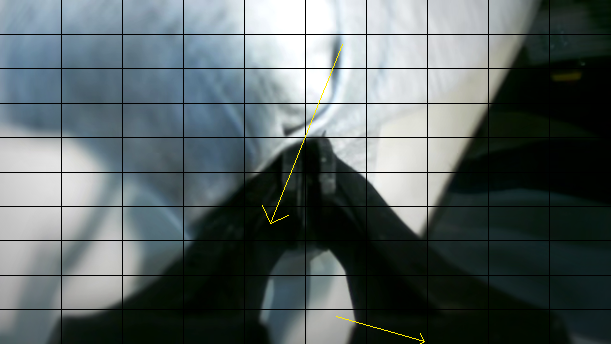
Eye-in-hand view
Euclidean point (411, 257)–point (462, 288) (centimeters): 1.1
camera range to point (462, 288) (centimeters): 5.2
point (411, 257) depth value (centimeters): 6.0
